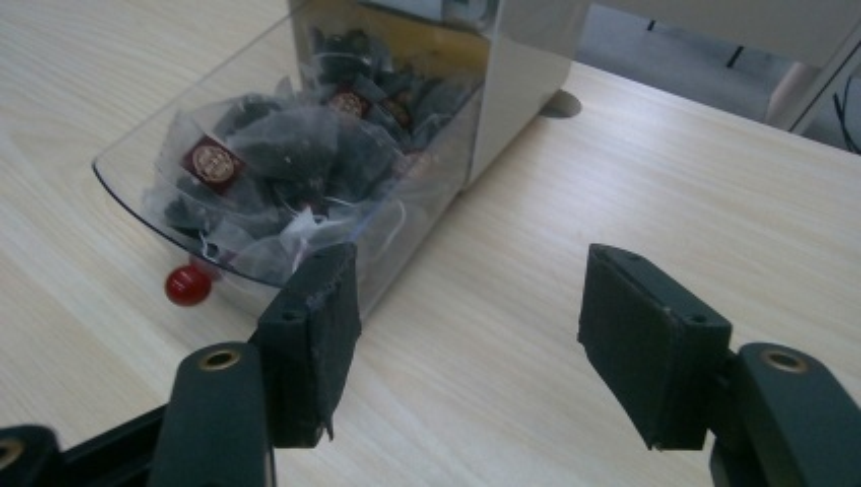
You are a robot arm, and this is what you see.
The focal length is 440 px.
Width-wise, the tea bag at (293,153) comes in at 0.041 m.
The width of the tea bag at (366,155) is 0.027 m.
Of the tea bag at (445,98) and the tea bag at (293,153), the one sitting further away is the tea bag at (445,98).
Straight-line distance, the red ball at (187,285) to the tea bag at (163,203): 0.036 m.
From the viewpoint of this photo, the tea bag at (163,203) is 0.183 m away.
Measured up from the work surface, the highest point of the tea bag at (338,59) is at 0.078 m.
